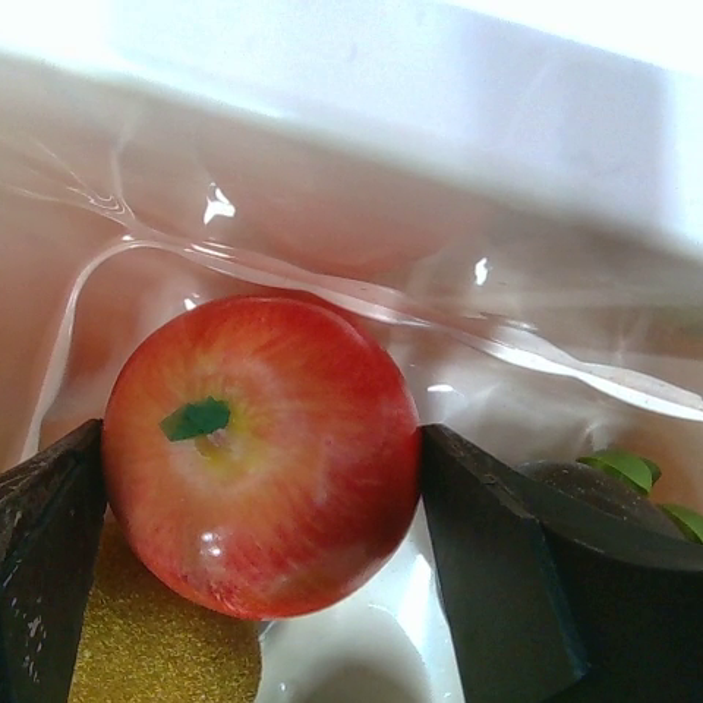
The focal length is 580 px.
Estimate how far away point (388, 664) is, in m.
0.185
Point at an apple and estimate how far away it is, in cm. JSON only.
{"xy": [258, 506], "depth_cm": 11.1}
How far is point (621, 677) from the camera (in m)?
0.068
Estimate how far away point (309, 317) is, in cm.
12.8
